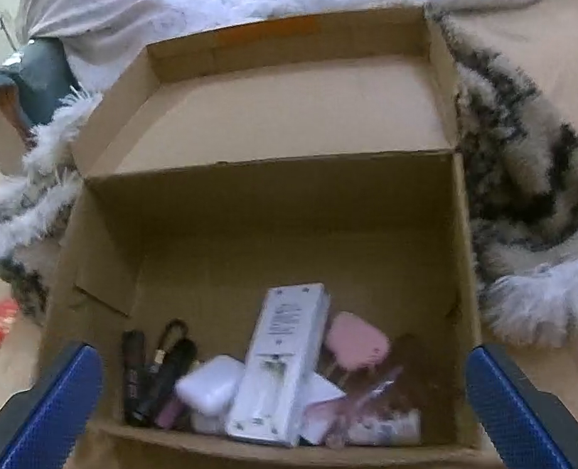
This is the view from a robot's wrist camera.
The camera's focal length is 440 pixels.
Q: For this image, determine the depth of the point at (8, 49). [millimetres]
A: Roughly 2525 millimetres.
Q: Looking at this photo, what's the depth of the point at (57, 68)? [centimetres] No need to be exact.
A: Roughly 59 centimetres.
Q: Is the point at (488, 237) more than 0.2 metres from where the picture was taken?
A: Yes.
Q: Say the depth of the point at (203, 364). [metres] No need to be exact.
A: Roughly 0.34 metres.
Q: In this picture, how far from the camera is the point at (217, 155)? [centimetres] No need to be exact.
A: Roughly 30 centimetres.
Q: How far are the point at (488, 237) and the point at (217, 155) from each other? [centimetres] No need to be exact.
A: Roughly 23 centimetres.
